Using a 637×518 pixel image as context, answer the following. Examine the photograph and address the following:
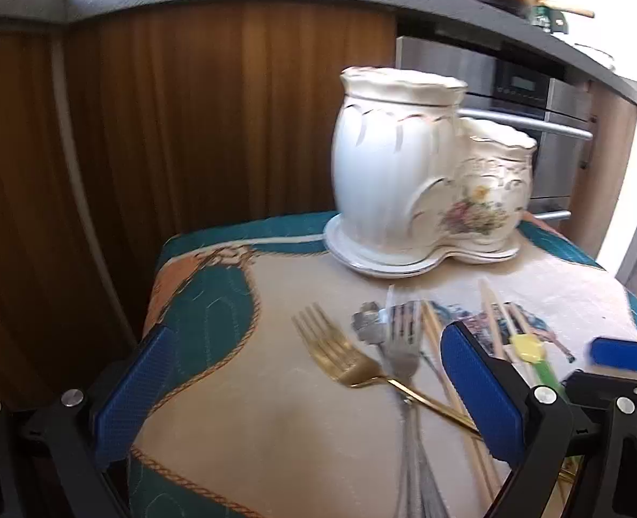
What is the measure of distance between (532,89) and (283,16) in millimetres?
500

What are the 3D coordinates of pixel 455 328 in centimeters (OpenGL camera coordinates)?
(4.8, -2.5, -10.7)

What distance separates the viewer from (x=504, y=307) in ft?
0.754

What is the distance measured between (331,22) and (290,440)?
17.93 inches

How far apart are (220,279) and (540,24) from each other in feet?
4.189

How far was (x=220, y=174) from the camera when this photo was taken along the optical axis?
1.438 feet

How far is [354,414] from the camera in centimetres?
16.0

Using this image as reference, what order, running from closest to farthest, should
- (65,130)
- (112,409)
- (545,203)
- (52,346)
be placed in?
(112,409) < (52,346) < (65,130) < (545,203)

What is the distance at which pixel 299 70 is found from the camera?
386 mm

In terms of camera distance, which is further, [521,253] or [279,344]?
[521,253]

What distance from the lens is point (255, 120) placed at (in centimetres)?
40.9

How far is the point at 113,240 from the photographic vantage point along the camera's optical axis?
44.1 cm

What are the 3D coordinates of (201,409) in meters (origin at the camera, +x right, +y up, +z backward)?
(-0.060, -0.080, -0.154)

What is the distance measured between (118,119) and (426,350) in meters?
0.438

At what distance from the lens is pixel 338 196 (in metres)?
0.241

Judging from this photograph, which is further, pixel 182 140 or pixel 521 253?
pixel 182 140

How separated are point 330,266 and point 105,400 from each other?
21.3 centimetres

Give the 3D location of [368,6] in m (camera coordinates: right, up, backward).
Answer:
(0.073, 0.340, -0.348)

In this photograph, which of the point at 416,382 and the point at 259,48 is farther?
the point at 259,48

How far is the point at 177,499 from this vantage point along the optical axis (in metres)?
0.109

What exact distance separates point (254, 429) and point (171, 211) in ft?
1.253

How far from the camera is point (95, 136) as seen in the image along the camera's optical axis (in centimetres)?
35.0

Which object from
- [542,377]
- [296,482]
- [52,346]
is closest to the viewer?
[296,482]
